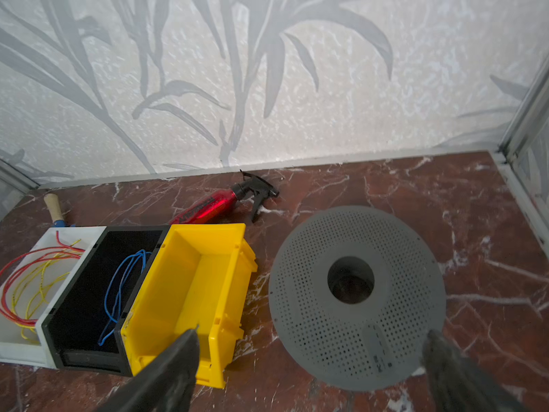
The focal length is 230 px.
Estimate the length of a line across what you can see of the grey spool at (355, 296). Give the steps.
Physical span ≈ 19.9 cm
Edge pixels: (310, 373), (401, 220)
Apparent span = √((401 − 310)² + (373 − 220)²) = 178 px
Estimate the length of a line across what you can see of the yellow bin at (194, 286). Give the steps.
Physical span ≈ 13.2 cm
Edge pixels: (140, 289), (242, 310)
Apparent span = √((242 − 140)² + (310 − 289)²) = 104 px
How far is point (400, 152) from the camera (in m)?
0.488
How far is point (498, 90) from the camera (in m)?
0.395
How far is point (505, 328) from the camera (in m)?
0.277
